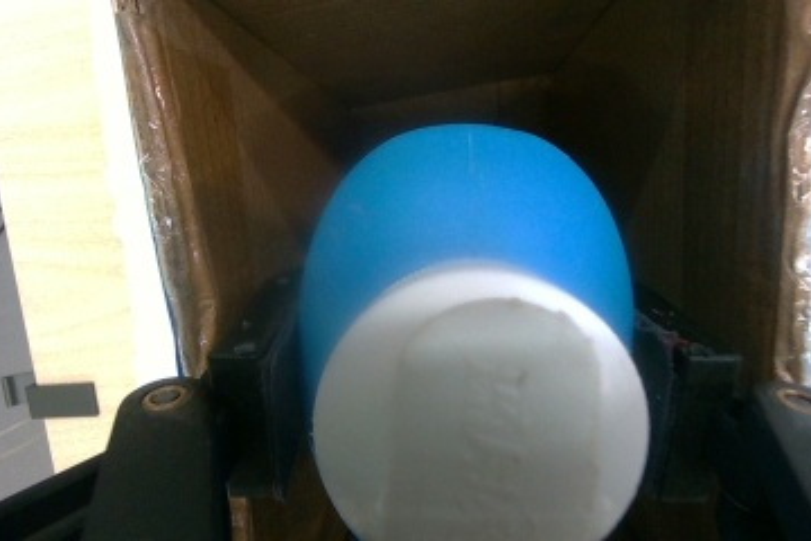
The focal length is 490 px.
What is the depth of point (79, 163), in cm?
27.1
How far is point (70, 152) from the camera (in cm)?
27.1
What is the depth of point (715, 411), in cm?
6.9
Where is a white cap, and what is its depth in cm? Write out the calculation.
Position in the image: (483, 424)
Edges: (316, 402), (645, 402)
Size in pixels = 645 - 316 = 329 px
Real size ≈ 3.9 cm
Depth = focal length * real size / size in pixels = 490 * 3.9 / 329 = 5.8 cm
